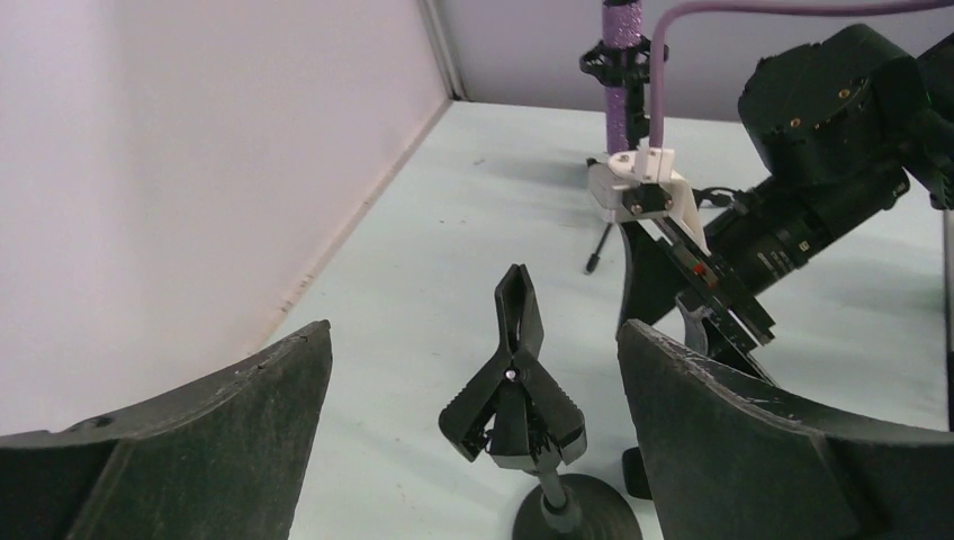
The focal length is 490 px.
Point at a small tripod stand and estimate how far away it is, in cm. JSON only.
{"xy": [574, 509], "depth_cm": 30.5}
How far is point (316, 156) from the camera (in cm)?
68.5
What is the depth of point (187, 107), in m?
0.517
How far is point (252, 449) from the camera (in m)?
0.097
